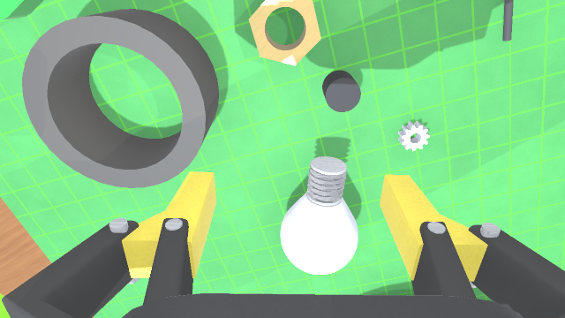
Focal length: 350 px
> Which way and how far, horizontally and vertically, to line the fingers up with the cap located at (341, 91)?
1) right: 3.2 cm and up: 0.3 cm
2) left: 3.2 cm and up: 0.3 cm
1
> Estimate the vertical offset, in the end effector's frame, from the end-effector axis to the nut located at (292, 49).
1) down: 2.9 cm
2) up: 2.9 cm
2
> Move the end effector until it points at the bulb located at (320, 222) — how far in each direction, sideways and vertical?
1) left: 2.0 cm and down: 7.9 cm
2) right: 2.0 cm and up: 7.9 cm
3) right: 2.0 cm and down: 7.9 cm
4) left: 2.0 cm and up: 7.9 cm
3
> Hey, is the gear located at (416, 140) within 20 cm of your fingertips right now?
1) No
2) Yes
2
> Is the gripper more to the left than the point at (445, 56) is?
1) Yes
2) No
1
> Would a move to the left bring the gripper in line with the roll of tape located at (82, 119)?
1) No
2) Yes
2
